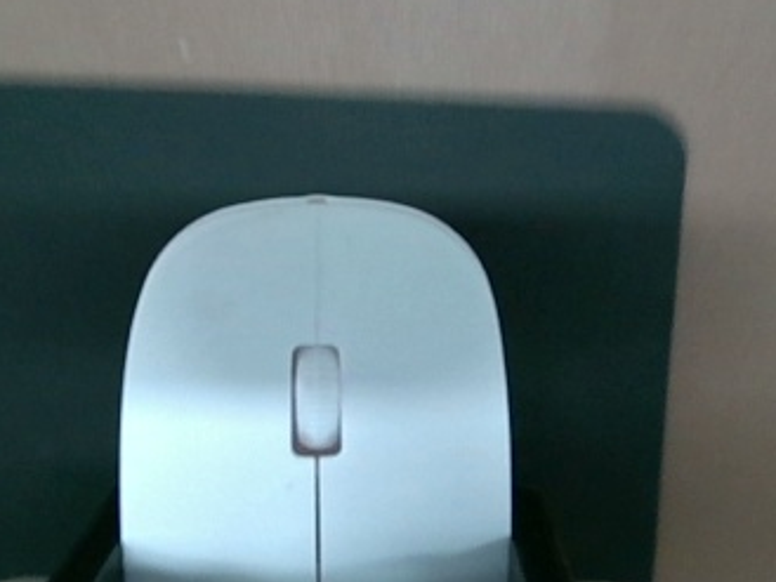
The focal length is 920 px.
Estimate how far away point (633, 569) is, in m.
0.20
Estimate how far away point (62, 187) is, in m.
0.20
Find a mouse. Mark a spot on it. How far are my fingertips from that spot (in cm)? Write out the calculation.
Where the fingertips would meet: at (325, 532), depth: about 16.4 cm
Mouse: at (314, 425), depth: about 14.0 cm
Forward = object depth - fingertip depth = 14.0 - 16.4 = -2.4 cm
Right of the fingertips: about 0.0 cm
Down from the fingertips: about -2.6 cm
Straight-line distance = sqrt(forward^2 + right^2 + down^2) = sqrt((-2.4)^2 + 0.0^2 + (-2.6)^2) = 3.5 cm
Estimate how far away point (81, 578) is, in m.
0.13
